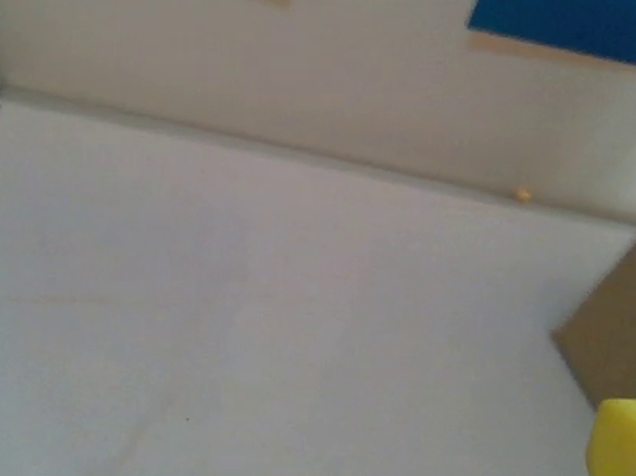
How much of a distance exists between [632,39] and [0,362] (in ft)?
1.55

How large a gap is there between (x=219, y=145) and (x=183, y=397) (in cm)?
22.7

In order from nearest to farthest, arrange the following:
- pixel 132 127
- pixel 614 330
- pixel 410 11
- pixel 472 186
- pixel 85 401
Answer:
pixel 85 401 < pixel 614 330 < pixel 410 11 < pixel 132 127 < pixel 472 186

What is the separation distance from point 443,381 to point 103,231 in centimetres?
24.8

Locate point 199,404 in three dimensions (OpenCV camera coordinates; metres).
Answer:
(-0.069, 0.096, 0.354)

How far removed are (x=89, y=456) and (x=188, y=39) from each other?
1.039 feet

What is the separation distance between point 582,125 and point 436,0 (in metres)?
0.16

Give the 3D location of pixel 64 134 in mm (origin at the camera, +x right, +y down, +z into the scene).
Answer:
(-205, -83, 479)

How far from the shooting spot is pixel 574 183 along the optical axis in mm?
543

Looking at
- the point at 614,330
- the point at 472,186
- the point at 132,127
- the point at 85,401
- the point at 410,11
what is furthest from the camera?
the point at 472,186

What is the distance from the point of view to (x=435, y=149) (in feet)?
1.75

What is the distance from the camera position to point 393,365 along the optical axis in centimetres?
39.7

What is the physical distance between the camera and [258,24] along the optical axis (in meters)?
0.46

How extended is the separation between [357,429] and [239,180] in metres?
0.21

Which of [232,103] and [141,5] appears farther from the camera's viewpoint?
[232,103]

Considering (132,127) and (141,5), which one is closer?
(141,5)

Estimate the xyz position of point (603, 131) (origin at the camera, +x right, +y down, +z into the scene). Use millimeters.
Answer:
(228, -86, 504)

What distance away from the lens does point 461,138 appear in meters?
0.52

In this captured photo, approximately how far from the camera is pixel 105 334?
0.37 meters

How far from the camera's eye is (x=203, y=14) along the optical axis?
18.18 inches

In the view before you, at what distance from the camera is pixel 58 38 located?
0.49m

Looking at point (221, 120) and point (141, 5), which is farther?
point (221, 120)

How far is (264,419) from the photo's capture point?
357 millimetres
